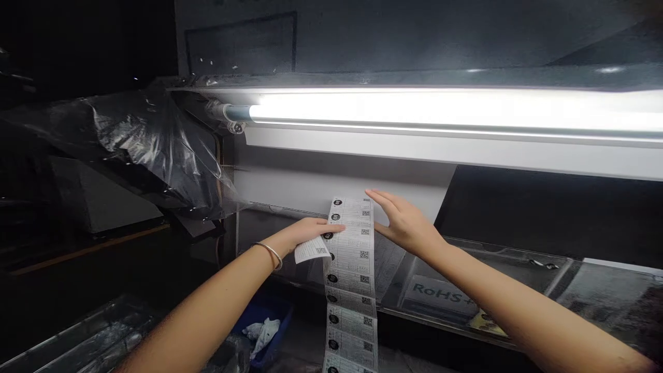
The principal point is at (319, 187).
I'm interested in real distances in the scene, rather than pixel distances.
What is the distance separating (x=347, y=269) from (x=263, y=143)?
0.334 meters

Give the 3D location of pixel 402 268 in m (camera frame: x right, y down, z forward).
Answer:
(0.205, 0.267, 0.405)

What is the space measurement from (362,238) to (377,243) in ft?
0.499

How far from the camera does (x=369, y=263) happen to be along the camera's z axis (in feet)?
0.895

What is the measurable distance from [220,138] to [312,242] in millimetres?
397

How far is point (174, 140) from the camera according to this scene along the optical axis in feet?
0.814

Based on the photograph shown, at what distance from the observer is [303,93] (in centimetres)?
18.1

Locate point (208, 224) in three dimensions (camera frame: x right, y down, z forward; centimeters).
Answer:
(-28.2, 12.5, 41.2)

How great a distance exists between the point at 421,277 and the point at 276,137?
0.538 metres

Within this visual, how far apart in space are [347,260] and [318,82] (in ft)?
1.123

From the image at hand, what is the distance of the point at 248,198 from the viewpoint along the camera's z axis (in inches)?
18.74

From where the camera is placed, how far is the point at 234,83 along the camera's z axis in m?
0.199

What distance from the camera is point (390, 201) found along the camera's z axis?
278 millimetres

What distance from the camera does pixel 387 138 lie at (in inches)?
10.51

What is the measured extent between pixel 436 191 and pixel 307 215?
320mm

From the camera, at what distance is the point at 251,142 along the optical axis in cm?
29.9

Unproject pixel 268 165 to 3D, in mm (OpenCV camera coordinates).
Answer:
(-142, -78, 445)

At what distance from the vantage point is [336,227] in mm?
306
